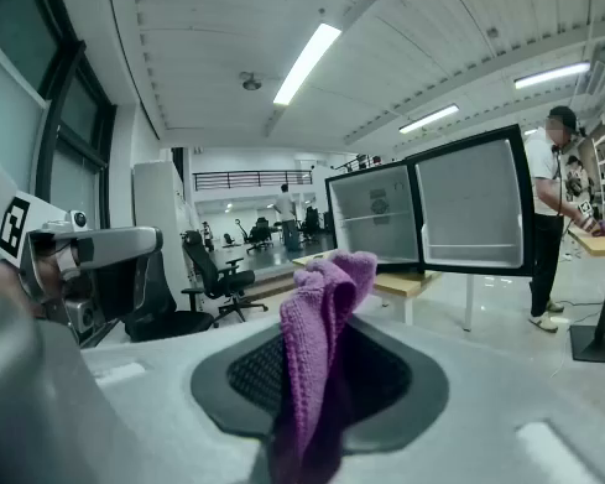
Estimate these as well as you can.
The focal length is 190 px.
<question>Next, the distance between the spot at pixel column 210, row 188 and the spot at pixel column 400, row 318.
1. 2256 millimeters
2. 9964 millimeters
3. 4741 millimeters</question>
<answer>3</answer>
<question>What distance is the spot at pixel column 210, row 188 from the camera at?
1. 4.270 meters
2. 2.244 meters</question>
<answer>1</answer>
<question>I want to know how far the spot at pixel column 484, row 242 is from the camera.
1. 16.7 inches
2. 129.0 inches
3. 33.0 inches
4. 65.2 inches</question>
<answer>1</answer>
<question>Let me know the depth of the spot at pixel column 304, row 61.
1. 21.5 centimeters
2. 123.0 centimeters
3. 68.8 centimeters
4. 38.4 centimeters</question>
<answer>2</answer>
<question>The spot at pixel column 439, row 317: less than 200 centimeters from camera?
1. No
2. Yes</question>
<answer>2</answer>
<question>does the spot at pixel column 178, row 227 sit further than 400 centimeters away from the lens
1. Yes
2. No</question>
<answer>2</answer>
